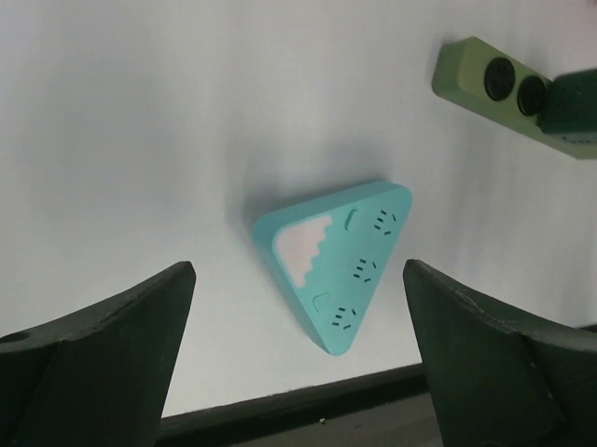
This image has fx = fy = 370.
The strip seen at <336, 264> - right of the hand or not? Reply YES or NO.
YES
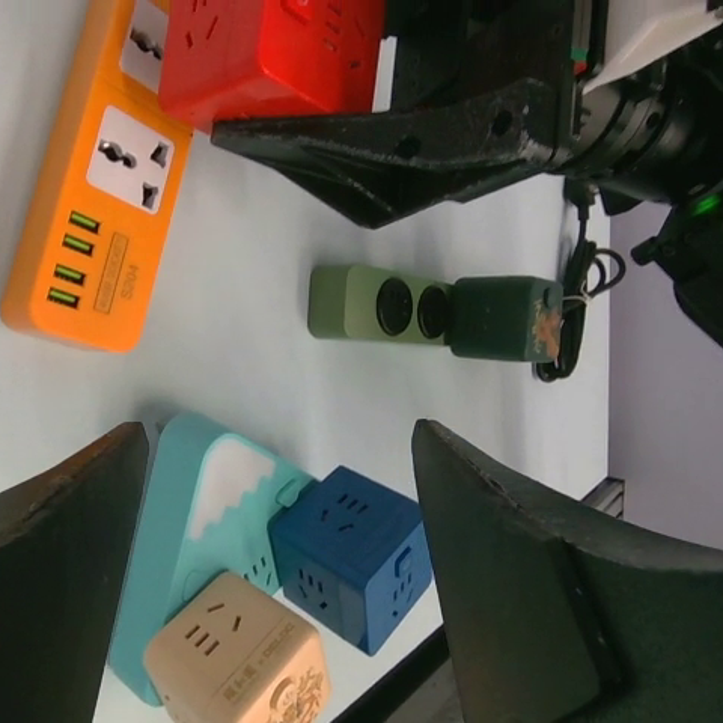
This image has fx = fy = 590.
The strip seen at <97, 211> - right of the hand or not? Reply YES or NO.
NO
